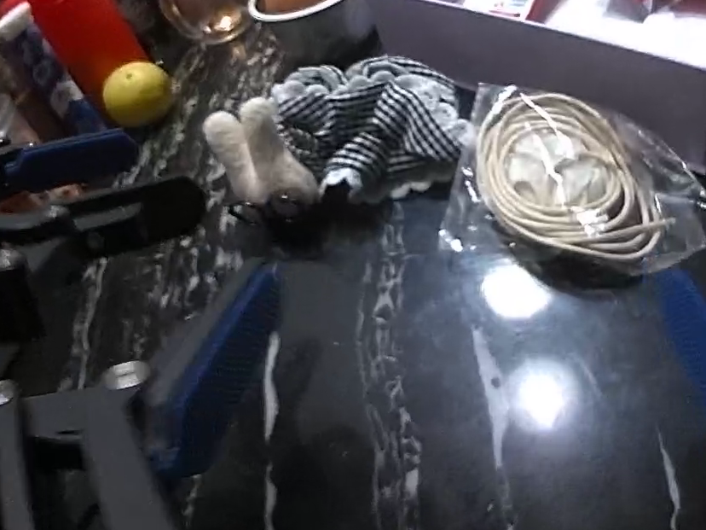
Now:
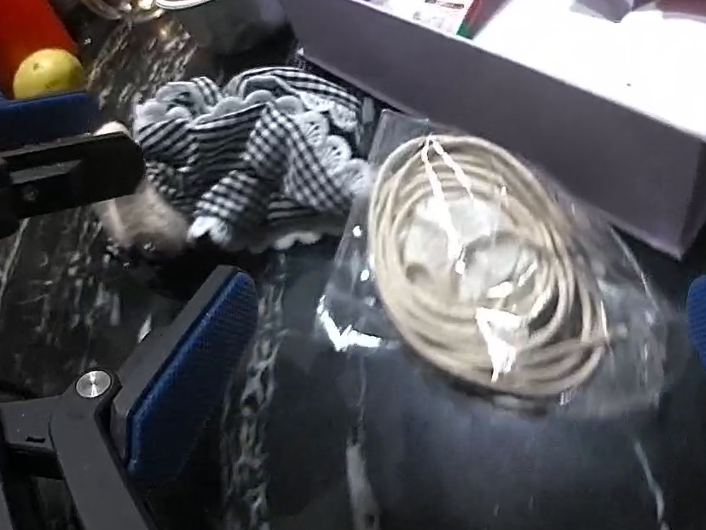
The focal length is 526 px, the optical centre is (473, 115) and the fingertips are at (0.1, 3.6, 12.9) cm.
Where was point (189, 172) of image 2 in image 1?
[325, 135]
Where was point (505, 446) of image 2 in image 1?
[598, 308]
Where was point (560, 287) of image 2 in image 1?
[624, 189]
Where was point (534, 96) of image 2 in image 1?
[589, 60]
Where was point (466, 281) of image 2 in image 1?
[560, 187]
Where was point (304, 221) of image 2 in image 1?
[418, 172]
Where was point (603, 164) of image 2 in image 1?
[643, 104]
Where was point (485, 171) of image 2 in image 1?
[564, 117]
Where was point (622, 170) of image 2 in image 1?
[657, 106]
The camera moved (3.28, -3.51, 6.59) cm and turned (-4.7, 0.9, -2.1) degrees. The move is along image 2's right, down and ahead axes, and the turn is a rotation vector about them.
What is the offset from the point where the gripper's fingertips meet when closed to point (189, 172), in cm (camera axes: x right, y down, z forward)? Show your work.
Match in image 1: (325, 135)
Lens distortion: too large to triangulate
Depth by eye ≈ 17.8 cm
Right of the camera ≈ -10.8 cm
Down from the camera ≈ 2.2 cm
Offset = (right, down, depth) - fingertips = (-10.8, 2.2, 17.8) - (0.1, 3.6, 12.9) = (-10.9, -1.4, 4.9) cm
Would the fingertips close on that exact spot? no
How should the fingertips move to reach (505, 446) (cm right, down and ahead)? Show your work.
Match in image 1: (598, 308)
Lens distortion: too large to triangulate
Depth by eye ≈ 13.2 cm
Right of the camera ≈ 0.9 cm
Down from the camera ≈ 9.7 cm
Offset = (right, down, depth) - fingertips = (0.9, 9.7, 13.2) - (0.1, 3.6, 12.9) = (0.8, 6.1, 0.3) cm
Would the fingertips close on that exact spot? no
